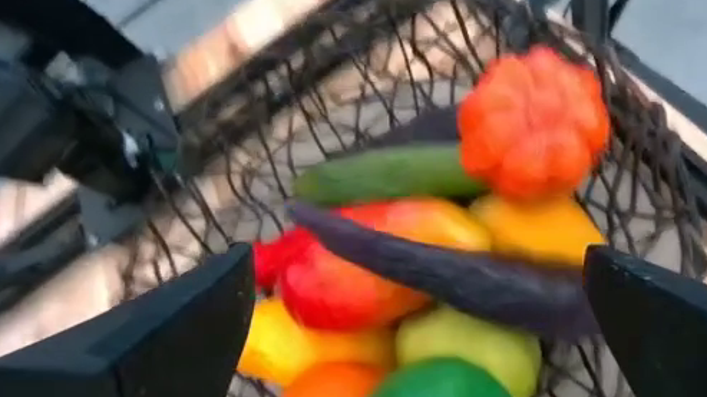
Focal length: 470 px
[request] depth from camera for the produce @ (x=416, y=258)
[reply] 21.2 centimeters, roughly.
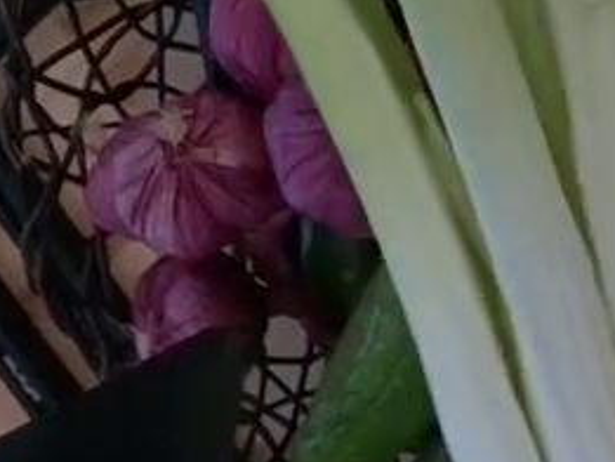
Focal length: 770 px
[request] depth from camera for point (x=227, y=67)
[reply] 21.8 centimeters, roughly.
